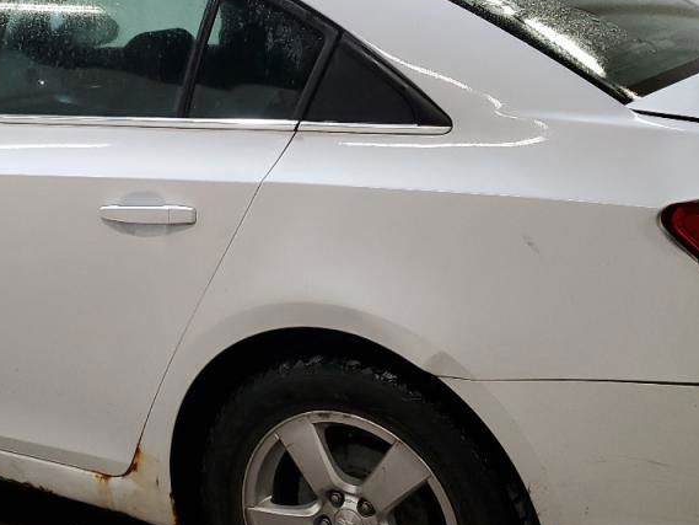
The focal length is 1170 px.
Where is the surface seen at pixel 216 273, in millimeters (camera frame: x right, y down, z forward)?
(-238, 20, 2074)

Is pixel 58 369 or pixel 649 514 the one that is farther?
pixel 58 369

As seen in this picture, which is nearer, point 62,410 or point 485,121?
point 485,121

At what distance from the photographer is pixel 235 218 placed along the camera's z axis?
6.71ft

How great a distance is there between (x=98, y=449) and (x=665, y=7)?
1.51m

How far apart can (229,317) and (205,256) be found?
118 millimetres

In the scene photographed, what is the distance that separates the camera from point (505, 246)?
188 centimetres

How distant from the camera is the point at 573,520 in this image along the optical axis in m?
1.94

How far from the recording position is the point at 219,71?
7.07 ft

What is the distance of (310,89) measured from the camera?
2.07 metres

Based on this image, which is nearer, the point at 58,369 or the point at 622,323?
the point at 622,323

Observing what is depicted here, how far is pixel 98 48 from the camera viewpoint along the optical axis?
7.52 feet

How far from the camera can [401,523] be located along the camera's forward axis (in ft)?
7.01

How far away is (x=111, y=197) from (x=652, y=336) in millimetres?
975

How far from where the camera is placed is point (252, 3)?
7.04ft

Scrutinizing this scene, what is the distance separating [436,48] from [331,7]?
0.21 metres

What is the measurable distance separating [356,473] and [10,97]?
1034 millimetres

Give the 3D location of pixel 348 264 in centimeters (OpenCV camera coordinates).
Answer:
(0, 0, 197)

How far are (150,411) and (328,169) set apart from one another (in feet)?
1.99

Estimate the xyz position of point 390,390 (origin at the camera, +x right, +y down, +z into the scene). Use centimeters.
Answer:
(7, 21, 199)

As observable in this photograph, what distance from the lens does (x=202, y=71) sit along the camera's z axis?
2168mm
